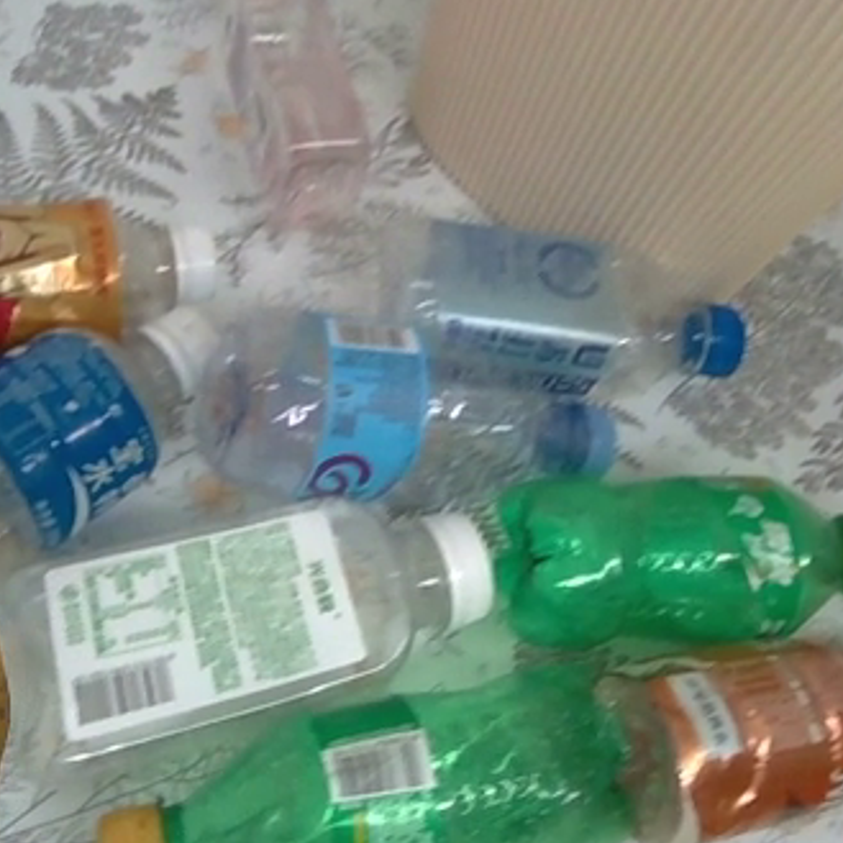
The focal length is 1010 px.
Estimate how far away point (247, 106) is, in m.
0.452
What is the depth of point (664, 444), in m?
0.443
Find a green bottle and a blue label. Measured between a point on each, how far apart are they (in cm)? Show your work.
Green bottle: pixel (690, 562), depth ≈ 35.1 cm
Blue label: pixel (65, 421), depth ≈ 32.0 cm
Gap in the image plane ≈ 21.4 cm
Depth gap = 35.1 − 32.0 = 3.1 cm
Total distance = √(gap in the image plane² + depth gap²) = √(21.4² + 3.1²) = 21.6 cm
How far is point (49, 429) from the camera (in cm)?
31.6
